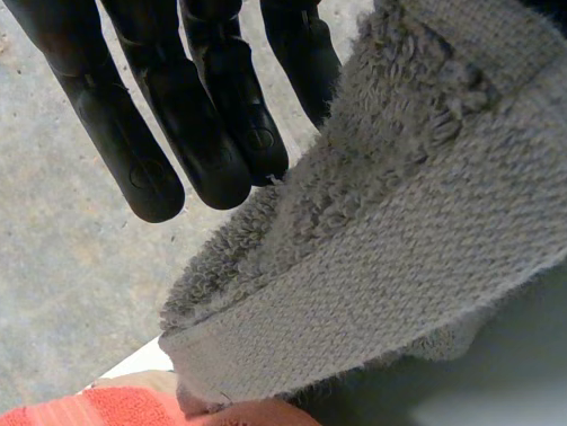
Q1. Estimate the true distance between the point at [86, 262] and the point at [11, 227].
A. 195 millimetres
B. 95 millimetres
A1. B

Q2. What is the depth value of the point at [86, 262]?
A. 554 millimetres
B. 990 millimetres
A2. A

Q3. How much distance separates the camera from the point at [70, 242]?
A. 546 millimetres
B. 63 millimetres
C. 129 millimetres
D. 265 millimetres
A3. A

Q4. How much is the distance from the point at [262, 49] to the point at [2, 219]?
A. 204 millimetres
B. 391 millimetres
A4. B

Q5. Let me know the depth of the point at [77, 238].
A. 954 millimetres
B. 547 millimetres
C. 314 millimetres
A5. B

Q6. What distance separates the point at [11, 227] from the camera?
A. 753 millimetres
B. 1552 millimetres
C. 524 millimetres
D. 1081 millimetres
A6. C

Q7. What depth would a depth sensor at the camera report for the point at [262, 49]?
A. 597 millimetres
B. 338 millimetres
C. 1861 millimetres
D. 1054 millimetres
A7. A

